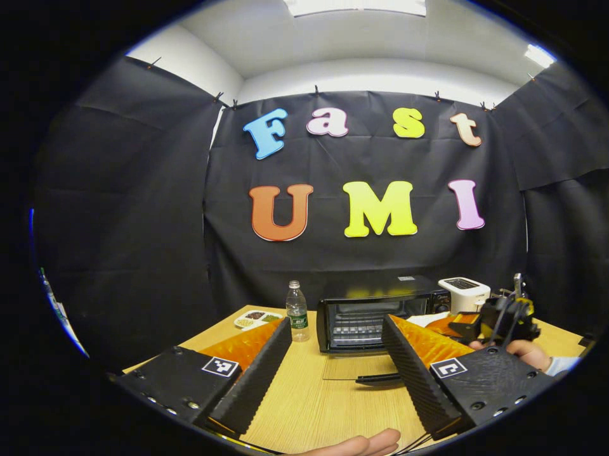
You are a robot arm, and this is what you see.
Of the spot at pixel 428,301 and the spot at pixel 504,259, the shallower in depth is the spot at pixel 428,301.
Looking through the camera, the spot at pixel 255,168 is about 97.9 centimeters away.
Seen from the camera, of the spot at pixel 404,297 and the spot at pixel 190,162 the further one is the spot at pixel 190,162.
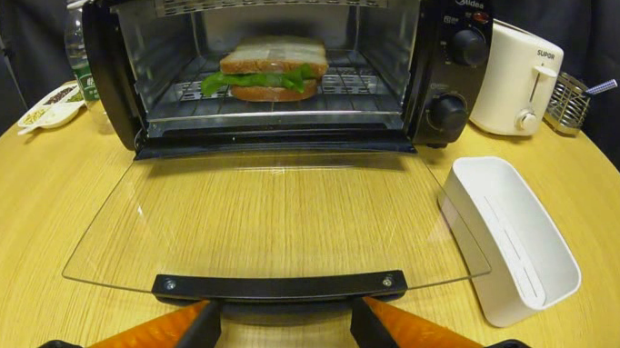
Of the spot at pixel 327,266 and the spot at pixel 199,347, the shallower in depth is the spot at pixel 199,347.
Looking through the camera, the spot at pixel 382,131 is about 26.0 centimeters away.
Seen from the camera, of the spot at pixel 460,197 and the spot at pixel 80,64 the further one is the spot at pixel 80,64.
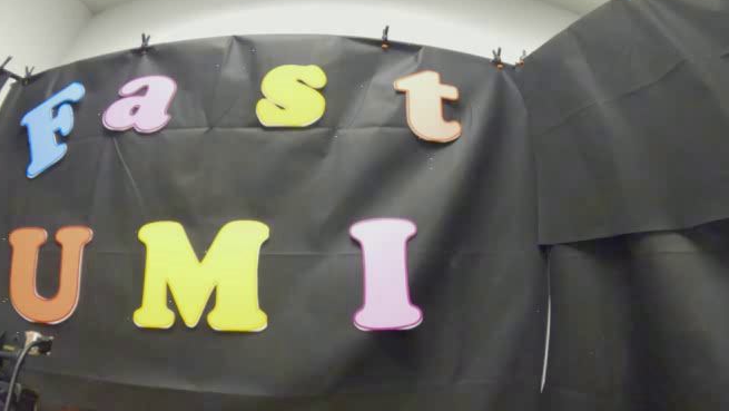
Of the spot at pixel 374,56 and the spot at pixel 540,116, the shallower in depth is the spot at pixel 540,116.
Looking through the camera, the spot at pixel 149,54 is about 101.1 centimeters away.
Seen from the camera, of the spot at pixel 208,160 and the spot at pixel 521,402 the further one is the spot at pixel 208,160.
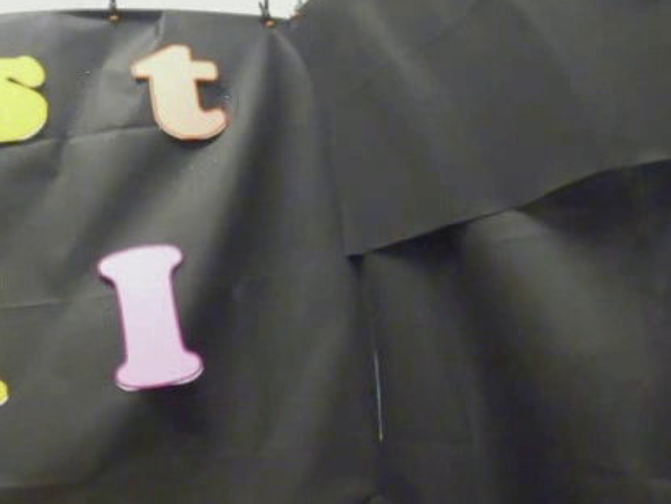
Of the spot at pixel 303,425 and the spot at pixel 15,358, the shallower in depth is the spot at pixel 15,358.
Looking through the camera, the spot at pixel 238,296 is about 104.4 centimeters away.
Seen from the camera, of the spot at pixel 484,355 and the spot at pixel 301,444 the further one is the spot at pixel 301,444.
